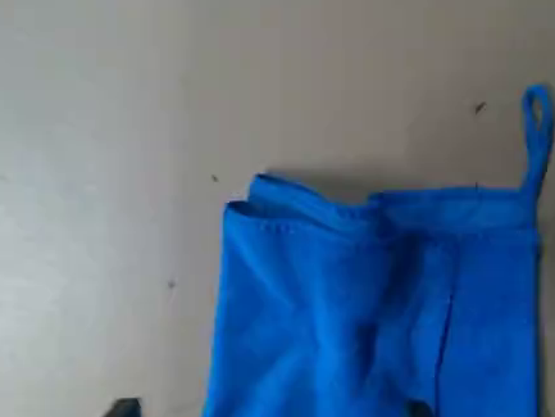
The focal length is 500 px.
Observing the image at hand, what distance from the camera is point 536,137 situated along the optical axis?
8.42 inches

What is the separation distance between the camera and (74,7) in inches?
9.04

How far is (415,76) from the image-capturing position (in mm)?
218

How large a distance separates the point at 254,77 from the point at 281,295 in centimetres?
9.8

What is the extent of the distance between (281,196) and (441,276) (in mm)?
80

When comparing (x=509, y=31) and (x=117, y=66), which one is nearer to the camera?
(x=509, y=31)

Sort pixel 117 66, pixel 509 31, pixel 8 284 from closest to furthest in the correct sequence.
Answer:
pixel 509 31 → pixel 117 66 → pixel 8 284

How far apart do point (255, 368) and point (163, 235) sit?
7.7 centimetres

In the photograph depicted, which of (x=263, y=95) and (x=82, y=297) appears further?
(x=82, y=297)

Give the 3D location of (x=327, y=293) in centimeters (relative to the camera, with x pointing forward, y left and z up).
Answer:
(20.8, -2.1, -3.6)

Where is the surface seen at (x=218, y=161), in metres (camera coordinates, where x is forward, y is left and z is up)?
(0.232, 0.027, 0.022)

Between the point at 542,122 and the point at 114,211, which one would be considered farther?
the point at 114,211

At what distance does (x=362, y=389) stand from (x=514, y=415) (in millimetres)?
76

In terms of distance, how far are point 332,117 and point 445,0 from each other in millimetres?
68

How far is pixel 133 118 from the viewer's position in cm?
23.4

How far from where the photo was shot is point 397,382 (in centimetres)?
22.1

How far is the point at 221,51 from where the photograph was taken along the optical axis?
225mm

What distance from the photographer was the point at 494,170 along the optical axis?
21.9 cm

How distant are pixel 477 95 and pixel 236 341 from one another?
15.6cm

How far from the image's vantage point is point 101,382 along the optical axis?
0.833ft

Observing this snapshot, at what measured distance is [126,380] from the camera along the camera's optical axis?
25.2 cm

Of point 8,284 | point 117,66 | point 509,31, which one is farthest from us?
point 8,284

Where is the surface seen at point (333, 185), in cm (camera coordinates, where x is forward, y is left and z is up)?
(22.8, -2.6, 1.0)
